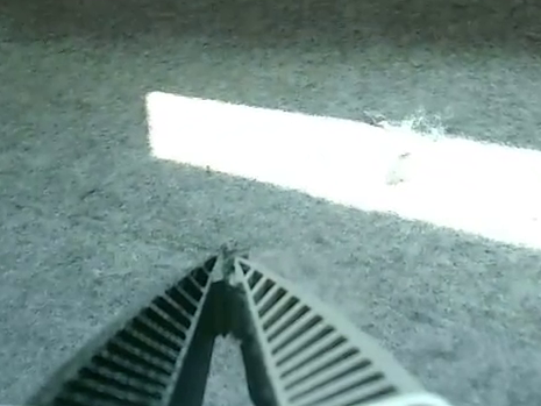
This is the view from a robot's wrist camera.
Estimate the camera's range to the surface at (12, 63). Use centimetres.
Looks like 38.8 centimetres.
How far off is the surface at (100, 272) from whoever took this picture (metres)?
About 0.249 metres.
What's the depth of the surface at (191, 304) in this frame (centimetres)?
It's about 11.2 centimetres away.
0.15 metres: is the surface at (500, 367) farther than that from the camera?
yes
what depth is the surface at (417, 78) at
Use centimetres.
Depth: 32.7 centimetres.
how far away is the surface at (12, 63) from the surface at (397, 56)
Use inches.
Roughly 11.1 inches in a straight line.
